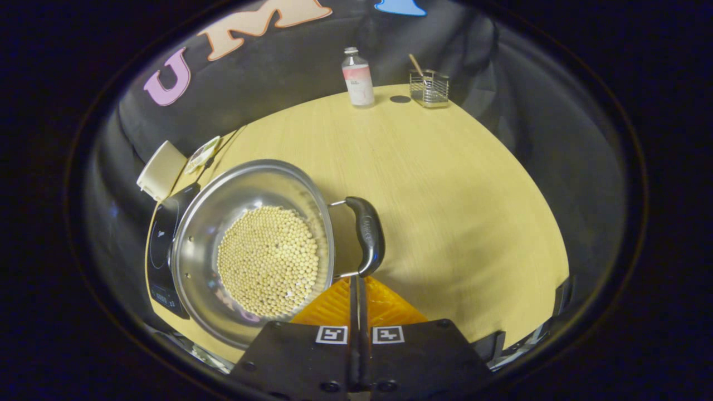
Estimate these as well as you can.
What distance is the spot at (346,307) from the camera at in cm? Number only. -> 9.2
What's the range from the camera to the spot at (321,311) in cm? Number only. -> 8.7
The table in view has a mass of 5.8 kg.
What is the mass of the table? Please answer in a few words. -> It is 5.8 kg.
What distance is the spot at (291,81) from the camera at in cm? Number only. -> 39.9
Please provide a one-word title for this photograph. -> Tabletop
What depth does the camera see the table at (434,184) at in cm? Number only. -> 24.2
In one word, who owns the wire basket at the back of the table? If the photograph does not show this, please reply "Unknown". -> Unknown
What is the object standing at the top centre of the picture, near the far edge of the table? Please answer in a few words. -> A pink-and-white bottle.
